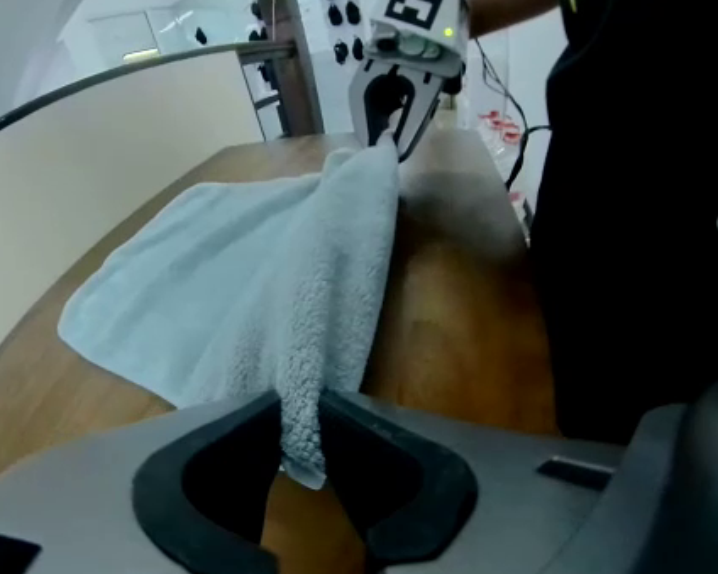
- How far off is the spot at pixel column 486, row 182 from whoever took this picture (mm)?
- 292 mm
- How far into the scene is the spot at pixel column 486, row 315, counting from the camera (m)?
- 0.172 m
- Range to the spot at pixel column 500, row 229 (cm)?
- 23.2 cm
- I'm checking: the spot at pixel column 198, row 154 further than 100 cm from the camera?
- No
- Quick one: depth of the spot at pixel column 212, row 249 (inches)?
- 8.3 in
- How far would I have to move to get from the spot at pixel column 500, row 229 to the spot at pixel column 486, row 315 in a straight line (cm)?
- 10.3 cm
